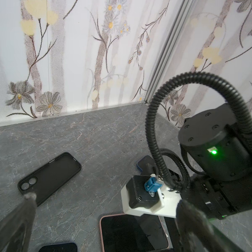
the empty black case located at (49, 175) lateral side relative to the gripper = left
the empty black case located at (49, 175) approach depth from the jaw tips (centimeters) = 21.1
